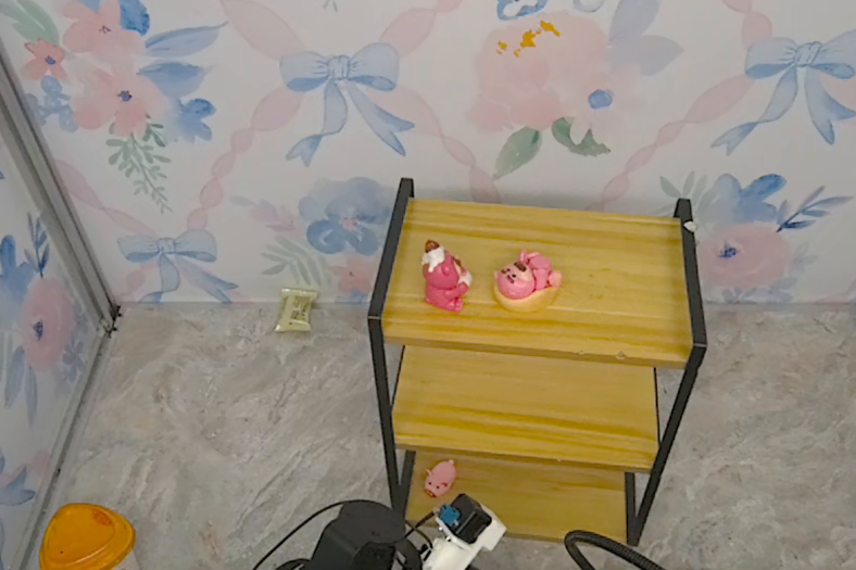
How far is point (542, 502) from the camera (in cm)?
100.8
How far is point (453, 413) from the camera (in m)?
0.88
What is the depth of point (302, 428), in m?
1.09
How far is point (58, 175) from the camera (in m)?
1.07
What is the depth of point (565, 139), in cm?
104.5
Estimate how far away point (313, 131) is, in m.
1.04
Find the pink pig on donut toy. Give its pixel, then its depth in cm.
(524, 285), 72.8 cm
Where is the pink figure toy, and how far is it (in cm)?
(447, 281), 71.7 cm
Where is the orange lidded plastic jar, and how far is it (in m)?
(88, 548), 0.853 m
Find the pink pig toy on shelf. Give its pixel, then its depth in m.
(438, 478), 1.002 m
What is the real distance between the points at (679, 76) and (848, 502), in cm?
56.7
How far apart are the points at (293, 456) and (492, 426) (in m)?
0.32
